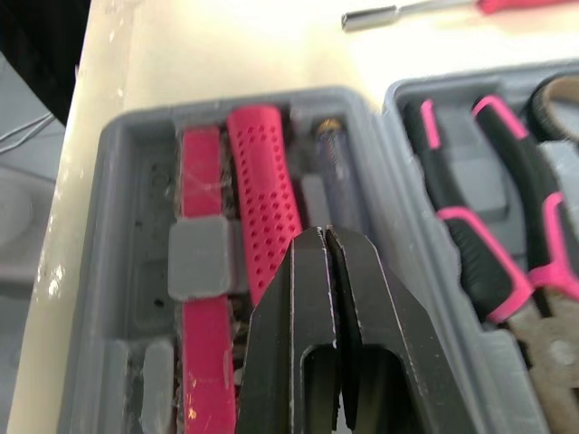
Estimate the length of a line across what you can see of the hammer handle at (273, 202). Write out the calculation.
Physical size ≈ 2.3 cm
Endpoints: (240, 207), (295, 200)
Apparent size = √((295 − 240)² + (207 − 200)²) = 55 px
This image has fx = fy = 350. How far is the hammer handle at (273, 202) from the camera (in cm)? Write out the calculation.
Distance from the camera = focal length × physical size / apparent size = 350 × 2.3 / 55 = 14.6 cm
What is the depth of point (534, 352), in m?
0.12
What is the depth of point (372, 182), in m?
0.15
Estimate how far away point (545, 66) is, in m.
0.16
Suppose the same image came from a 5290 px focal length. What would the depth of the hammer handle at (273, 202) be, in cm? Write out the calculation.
Distance from the camera = focal length × physical size / apparent size = 5290 × 2.3 / 55 = 221.2 cm
